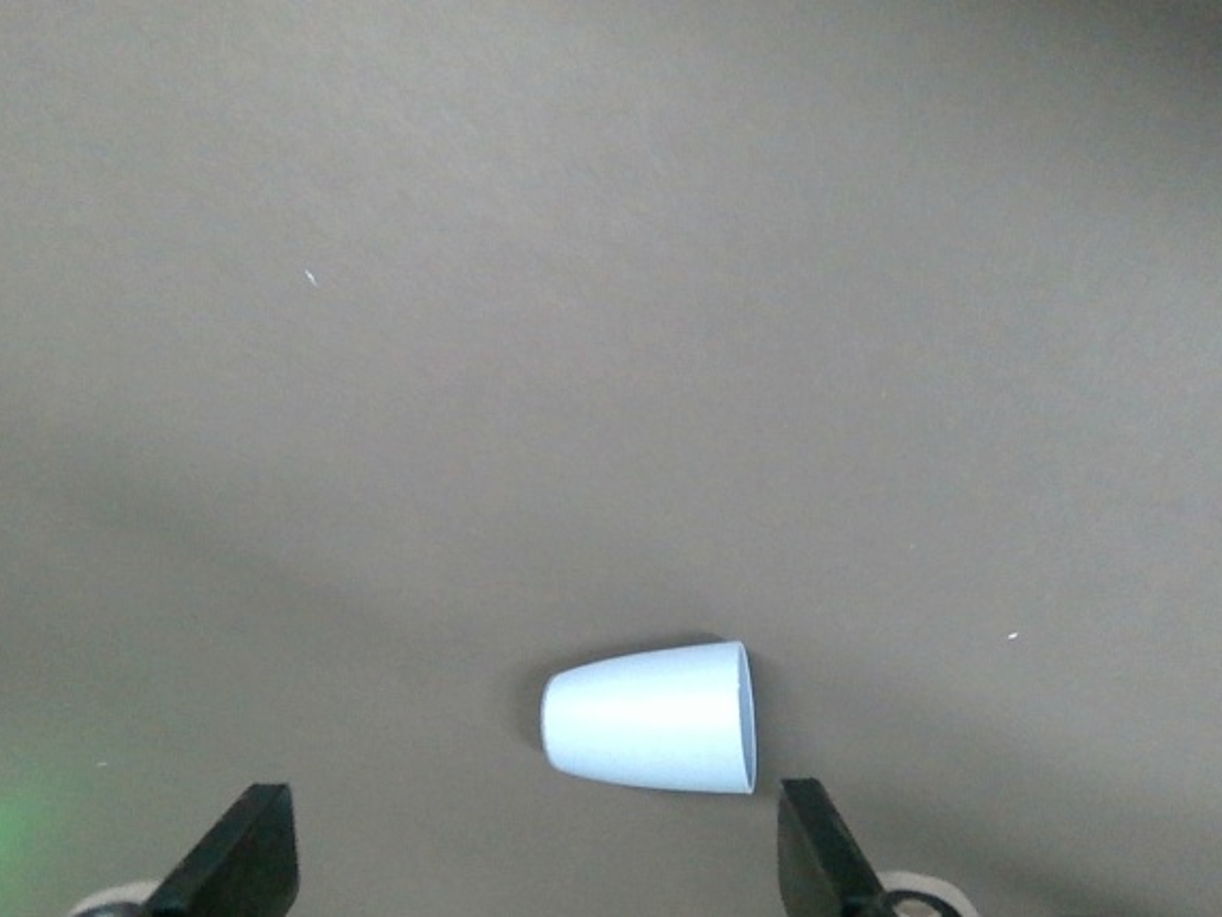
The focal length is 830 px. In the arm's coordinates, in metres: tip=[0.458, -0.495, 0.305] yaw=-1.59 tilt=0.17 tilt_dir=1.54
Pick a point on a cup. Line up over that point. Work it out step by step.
Cup: pixel (648, 723)
Going straight down, the gripper lands at: (665, 584)
Gap right in the picture ≈ -0.004 m
Gap up in the picture ≈ -0.061 m
Picture right, in the arm's axes = (cos(yaw), sin(yaw)) = (cos(-1.59), sin(-1.59)) = (-0.019, -1.000)
Picture up, in the arm's axes = (-sin(yaw), cos(yaw)) = (1.000, -0.019)
Move = gap right * picture right + gap up * picture up = -0.004 * (-0.019, -1.000) + (-0.061) * (1.000, -0.019) = (-0.061, 0.005) m
New position = tip + move = (0.458, -0.495) + (-0.061, 0.005) = (0.397, -0.490) m
Length of the move = sqrt((-0.061)^2 + 0.005^2) = 0.061 m
Lined up to begin with (within 0.02 m)? 0.061 >= 0.02, so no
